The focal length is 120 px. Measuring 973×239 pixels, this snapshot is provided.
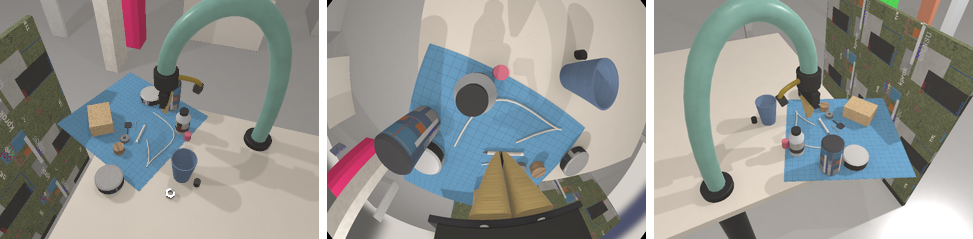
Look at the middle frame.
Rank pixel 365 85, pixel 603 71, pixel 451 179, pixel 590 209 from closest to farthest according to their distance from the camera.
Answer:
pixel 603 71
pixel 451 179
pixel 590 209
pixel 365 85

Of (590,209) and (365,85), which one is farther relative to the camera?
(365,85)

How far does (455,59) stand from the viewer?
0.601 ft

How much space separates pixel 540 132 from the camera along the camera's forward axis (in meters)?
0.232

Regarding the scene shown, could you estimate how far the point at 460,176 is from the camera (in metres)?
0.287

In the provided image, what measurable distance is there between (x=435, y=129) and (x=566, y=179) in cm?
91.0

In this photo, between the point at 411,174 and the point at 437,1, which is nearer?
the point at 437,1

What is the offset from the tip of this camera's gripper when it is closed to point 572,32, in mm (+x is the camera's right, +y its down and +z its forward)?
(157, -212, 29)

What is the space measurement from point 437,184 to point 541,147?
0.305 meters

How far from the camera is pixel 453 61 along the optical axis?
0.184m

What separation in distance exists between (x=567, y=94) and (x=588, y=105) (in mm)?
77

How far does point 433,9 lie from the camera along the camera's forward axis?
0.142 meters

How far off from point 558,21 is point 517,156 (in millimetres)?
301

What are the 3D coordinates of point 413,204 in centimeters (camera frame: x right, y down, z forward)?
(-142.2, 164.5, 165.4)

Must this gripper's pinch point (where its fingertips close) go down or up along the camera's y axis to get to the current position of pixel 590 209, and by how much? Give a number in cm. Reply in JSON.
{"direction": "down", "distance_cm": 51.0}

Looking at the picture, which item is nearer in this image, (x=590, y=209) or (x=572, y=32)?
(x=572, y=32)

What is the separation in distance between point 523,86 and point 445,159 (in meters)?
0.230

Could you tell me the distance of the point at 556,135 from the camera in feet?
0.785

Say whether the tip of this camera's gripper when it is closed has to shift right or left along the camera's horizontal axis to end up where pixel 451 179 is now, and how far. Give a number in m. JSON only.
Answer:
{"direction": "left", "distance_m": 0.110}

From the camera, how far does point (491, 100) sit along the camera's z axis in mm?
129

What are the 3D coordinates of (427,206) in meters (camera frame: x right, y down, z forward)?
(-1.065, 1.581, 1.627)

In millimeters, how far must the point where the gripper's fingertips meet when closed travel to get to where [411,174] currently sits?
323

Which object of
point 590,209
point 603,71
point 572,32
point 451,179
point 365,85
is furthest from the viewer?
point 365,85

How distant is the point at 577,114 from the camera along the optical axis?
0.221 m

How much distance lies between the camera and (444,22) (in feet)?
0.509

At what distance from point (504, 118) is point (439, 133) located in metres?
0.137

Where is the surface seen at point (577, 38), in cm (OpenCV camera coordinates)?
(18.3, -16.4, 15.8)
